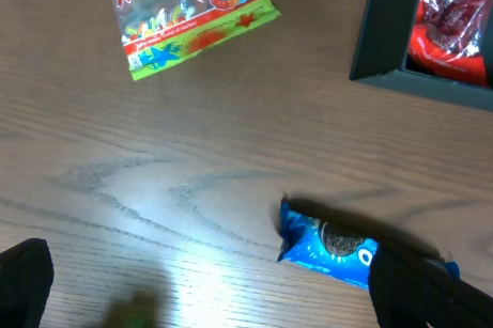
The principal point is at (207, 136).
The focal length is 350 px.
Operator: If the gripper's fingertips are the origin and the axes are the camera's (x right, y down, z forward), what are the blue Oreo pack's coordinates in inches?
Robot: (4.4, 2.7, 8.0)
